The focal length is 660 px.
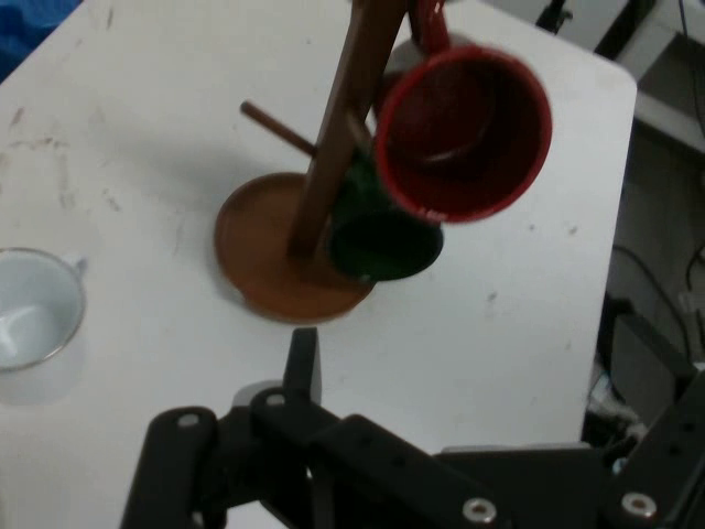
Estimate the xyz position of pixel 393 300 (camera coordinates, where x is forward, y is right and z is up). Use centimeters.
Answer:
(58.1, 3.5, -3.2)

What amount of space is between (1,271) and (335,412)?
25.6 centimetres

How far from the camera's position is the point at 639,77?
1.23 m

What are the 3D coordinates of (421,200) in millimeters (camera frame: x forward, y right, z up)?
(393, 40, 38)

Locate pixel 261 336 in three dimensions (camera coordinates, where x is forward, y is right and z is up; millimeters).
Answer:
(534, -74, -59)

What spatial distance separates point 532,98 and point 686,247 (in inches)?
48.55

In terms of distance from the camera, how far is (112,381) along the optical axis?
48.9 centimetres

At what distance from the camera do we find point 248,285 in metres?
0.54

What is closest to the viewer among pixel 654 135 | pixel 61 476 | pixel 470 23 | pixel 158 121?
pixel 61 476

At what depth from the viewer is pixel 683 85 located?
1358 mm

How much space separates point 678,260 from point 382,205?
3.796 ft

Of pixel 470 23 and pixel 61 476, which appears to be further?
pixel 470 23

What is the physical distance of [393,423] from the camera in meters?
0.53

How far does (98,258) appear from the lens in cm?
53.1

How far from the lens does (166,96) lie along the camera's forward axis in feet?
2.05

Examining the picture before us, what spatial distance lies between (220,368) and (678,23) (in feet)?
3.24

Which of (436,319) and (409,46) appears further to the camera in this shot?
(436,319)

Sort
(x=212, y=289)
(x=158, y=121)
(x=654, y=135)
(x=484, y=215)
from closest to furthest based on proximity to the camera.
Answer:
(x=484, y=215) < (x=212, y=289) < (x=158, y=121) < (x=654, y=135)

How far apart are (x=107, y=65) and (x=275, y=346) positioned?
1.031 feet

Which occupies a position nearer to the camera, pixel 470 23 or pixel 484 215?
pixel 484 215

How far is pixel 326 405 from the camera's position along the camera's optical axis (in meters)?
0.52

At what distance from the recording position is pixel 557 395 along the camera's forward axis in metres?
0.58

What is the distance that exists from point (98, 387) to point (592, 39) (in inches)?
42.30
